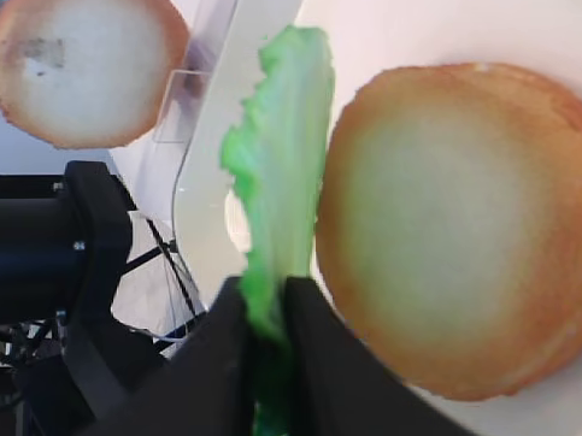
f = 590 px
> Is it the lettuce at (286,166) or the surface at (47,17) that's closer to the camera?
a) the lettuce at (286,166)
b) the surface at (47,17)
a
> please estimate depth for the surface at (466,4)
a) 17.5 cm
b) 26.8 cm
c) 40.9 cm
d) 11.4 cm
a
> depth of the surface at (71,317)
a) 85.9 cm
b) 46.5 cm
b
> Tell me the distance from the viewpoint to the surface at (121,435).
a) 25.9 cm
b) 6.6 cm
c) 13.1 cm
b
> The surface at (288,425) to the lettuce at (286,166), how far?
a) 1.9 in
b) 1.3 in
a
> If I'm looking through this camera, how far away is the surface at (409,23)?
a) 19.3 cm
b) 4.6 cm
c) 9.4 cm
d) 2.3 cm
a
